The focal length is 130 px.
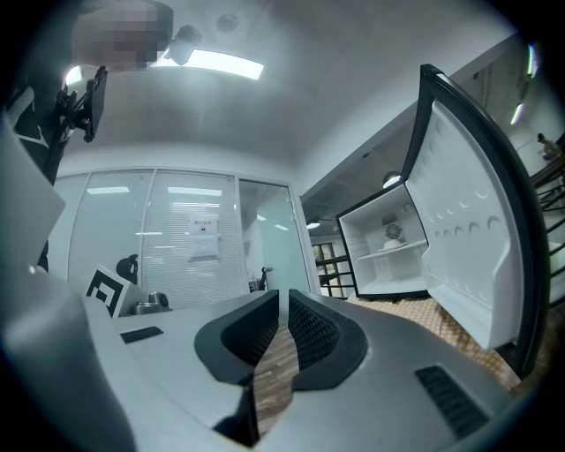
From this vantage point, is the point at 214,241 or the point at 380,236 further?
the point at 214,241

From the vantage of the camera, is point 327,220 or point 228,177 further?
point 327,220

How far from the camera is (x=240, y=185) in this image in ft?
6.192

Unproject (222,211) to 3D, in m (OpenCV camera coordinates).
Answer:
(-0.744, -0.182, 1.565)

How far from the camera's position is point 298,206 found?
222.2cm

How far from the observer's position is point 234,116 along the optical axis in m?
1.862

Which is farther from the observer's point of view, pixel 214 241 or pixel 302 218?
pixel 302 218

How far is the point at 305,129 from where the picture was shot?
2.166 metres

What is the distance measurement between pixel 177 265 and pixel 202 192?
35.49 inches

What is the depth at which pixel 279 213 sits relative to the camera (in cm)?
210.8

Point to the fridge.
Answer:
(383,247)

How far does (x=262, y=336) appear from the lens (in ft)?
0.270

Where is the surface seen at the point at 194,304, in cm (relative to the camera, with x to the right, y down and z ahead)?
(-87.9, 78.1, 109.3)

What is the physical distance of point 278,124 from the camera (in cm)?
217.5

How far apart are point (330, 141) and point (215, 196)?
70.48 inches

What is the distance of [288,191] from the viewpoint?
2303 millimetres

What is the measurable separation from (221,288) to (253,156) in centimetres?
202.2

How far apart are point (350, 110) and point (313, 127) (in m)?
0.729
